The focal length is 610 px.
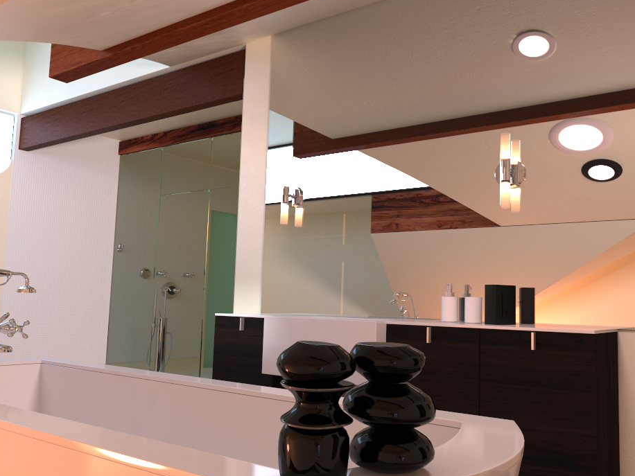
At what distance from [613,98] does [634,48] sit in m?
0.21

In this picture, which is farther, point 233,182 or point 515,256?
point 233,182

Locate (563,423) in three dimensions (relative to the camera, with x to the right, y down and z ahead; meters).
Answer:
(0.86, 0.65, 2.12)

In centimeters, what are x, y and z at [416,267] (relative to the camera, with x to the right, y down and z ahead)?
(48, 14, 293)

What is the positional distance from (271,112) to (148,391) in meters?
2.02

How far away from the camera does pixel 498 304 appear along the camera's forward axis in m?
2.45

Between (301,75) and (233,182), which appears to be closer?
(301,75)

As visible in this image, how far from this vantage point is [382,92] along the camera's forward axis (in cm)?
319

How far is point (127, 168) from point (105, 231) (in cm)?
66

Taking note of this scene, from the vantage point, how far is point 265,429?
1.77m

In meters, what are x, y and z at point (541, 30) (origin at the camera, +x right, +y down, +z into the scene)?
(0.99, -0.92, 2.73)

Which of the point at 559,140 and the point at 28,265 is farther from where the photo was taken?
the point at 28,265

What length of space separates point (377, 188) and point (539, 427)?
1.42m

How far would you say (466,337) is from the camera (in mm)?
2360

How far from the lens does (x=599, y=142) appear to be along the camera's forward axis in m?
2.50

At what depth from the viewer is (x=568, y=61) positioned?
2634 mm

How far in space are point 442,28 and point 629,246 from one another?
1.39 m

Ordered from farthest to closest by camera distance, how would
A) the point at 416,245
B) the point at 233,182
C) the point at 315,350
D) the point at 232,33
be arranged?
the point at 233,182
the point at 232,33
the point at 416,245
the point at 315,350

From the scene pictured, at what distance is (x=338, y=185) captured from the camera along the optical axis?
10.7ft

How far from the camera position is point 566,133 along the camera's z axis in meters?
2.59

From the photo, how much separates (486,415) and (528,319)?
508mm

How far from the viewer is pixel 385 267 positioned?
303cm

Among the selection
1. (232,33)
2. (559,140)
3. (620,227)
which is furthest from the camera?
(232,33)
